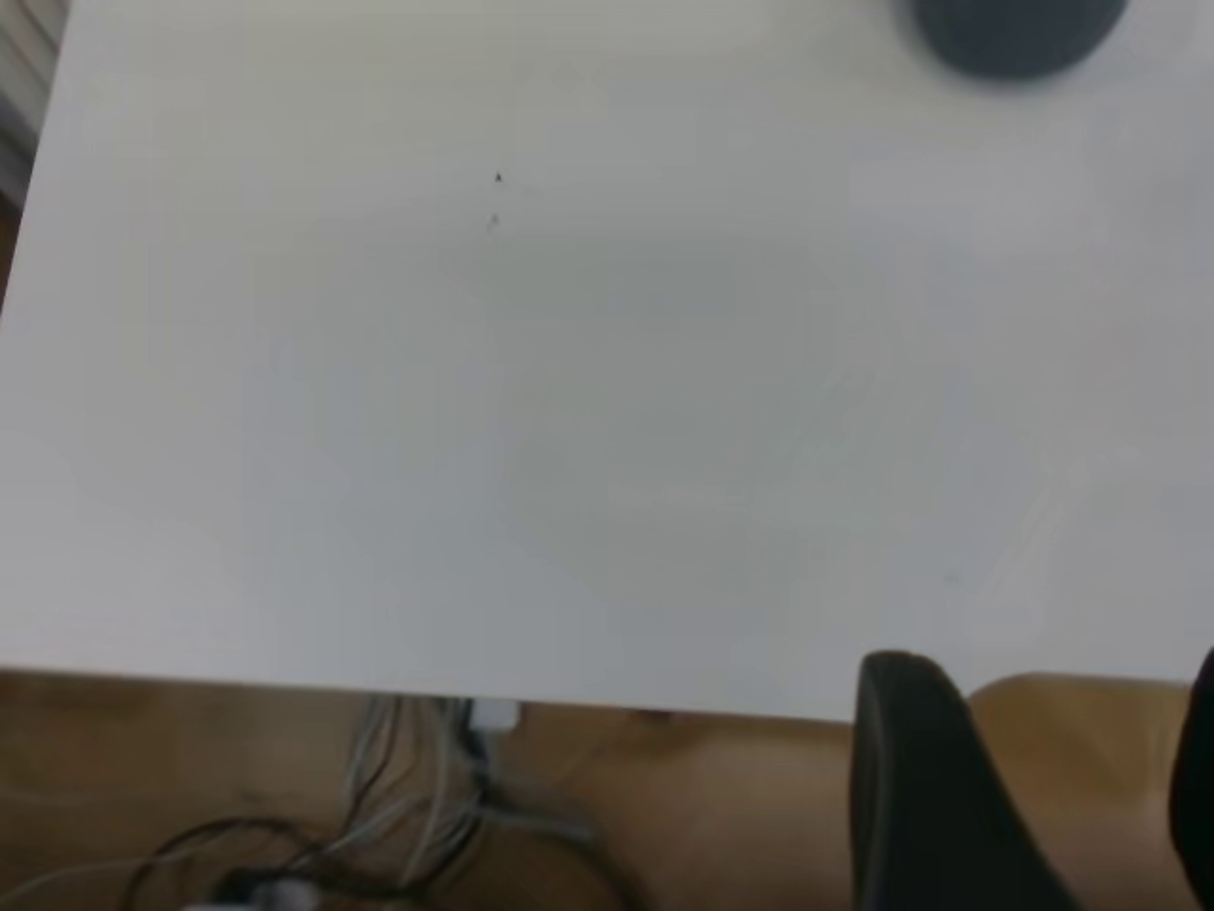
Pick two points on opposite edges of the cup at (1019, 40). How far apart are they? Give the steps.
Physical size ≈ 7.9 cm
Endpoints: (924, 40), (1103, 40)
Apparent size = 1103 - 924 = 179 px
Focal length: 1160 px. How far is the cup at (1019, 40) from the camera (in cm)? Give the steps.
Distance from the camera = focal length × physical size / apparent size = 1160 × 7.9 / 179 = 51.2 cm
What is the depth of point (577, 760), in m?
1.375
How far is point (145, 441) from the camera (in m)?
0.519
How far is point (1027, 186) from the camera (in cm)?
52.2
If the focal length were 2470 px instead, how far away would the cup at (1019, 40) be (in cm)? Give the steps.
Distance from the camera = focal length × physical size / apparent size = 2470 × 7.9 / 179 = 109.0 cm
